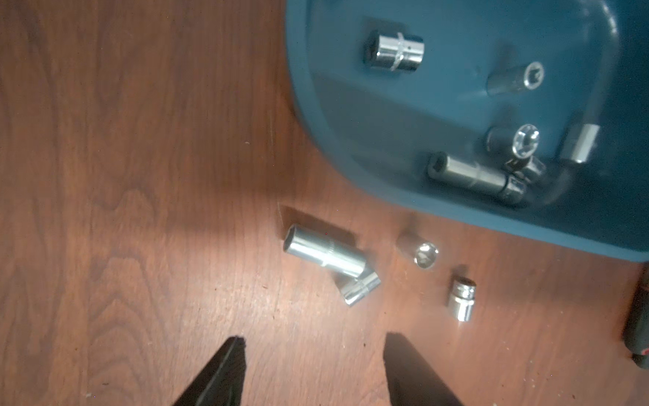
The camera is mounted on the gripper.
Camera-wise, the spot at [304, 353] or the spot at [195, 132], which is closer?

the spot at [195, 132]

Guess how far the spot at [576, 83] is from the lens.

18.5 cm

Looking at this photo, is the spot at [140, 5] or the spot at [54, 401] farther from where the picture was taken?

the spot at [54, 401]

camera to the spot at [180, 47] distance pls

11.8 cm

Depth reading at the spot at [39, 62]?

10.5 cm

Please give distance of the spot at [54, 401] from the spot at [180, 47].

19.1 cm

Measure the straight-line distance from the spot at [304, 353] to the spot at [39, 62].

20.1 cm

